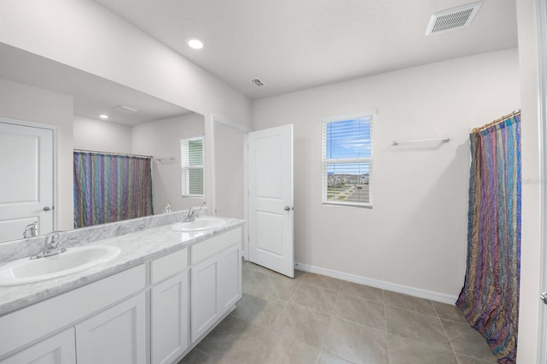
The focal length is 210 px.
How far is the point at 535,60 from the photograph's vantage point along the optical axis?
2.66 feet

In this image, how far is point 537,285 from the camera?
809 mm

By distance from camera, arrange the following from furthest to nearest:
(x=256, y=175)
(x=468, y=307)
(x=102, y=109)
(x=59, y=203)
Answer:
(x=256, y=175) > (x=468, y=307) > (x=102, y=109) > (x=59, y=203)

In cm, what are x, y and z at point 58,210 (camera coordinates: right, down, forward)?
(-134, 18, 130)

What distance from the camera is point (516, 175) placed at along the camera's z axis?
1444mm

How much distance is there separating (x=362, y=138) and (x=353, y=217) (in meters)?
1.02

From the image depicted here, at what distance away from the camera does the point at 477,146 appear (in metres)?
1.95

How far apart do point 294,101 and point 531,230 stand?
2.64m

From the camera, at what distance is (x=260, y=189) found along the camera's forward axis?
3016 millimetres

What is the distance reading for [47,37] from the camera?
1224 mm

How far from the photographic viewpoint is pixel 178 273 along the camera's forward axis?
1.41 m

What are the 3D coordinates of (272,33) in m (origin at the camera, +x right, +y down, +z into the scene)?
(-0.01, -1.29, 1.78)

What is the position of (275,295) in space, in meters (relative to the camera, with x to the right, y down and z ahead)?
(0.03, 1.28, 2.34)

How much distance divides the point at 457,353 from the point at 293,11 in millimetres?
2872

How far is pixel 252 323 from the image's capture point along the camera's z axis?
1.88m

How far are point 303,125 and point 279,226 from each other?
57.1 inches

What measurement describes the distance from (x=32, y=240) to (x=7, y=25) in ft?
3.81

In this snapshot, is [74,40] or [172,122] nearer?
[74,40]

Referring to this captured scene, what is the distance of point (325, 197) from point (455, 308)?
5.70 feet

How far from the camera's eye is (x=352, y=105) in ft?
8.61

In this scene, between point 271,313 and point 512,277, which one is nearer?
point 512,277

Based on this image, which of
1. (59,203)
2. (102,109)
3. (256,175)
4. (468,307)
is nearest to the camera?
(59,203)

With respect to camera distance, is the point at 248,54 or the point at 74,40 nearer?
the point at 74,40
